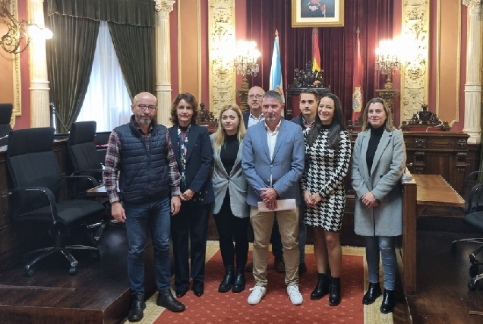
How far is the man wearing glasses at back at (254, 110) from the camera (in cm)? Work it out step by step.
Endpoints: (254, 86), (252, 125)
Actual size ≈ 30.9 cm
Apparent size = sqrt((254 - 252)^2 + (125 - 86)^2) = 39 px
Focal length ≈ 530 px
Distance = focal length * actual size / apparent size = 530 * 30.9 / 39 = 419.9 cm
